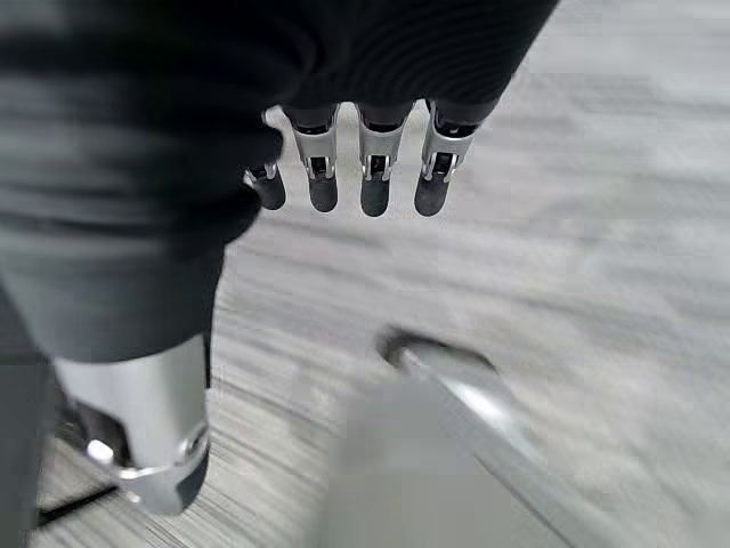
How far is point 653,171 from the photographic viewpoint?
0.494m

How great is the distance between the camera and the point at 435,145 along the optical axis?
143 mm

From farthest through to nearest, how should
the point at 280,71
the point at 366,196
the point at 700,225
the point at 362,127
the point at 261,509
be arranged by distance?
the point at 261,509
the point at 700,225
the point at 366,196
the point at 362,127
the point at 280,71

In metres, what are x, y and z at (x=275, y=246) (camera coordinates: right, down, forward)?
(-0.151, -0.097, 0.745)

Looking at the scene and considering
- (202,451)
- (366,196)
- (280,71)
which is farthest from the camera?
(366,196)

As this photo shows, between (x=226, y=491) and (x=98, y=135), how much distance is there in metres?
0.845

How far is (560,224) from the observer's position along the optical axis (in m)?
0.532

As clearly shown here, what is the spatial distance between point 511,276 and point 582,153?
0.207m

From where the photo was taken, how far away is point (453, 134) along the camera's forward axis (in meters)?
0.133

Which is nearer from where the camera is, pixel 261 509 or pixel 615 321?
pixel 615 321

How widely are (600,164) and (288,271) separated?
1.801ft

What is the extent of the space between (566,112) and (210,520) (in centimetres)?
99.2

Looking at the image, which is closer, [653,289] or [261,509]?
[653,289]

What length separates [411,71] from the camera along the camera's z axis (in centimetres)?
7.2

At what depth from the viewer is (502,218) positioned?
0.566 metres

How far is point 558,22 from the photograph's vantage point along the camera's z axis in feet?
1.847

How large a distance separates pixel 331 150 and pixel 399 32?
0.104 metres

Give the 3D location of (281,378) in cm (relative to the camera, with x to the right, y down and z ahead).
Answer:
(-13.1, 17.0, 70.6)

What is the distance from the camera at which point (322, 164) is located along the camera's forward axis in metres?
0.169

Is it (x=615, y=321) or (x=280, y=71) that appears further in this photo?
(x=615, y=321)

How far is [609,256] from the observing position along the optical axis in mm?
505

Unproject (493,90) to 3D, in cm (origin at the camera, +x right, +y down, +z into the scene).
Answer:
(3.5, -4.8, 8.5)

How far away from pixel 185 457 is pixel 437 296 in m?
0.552
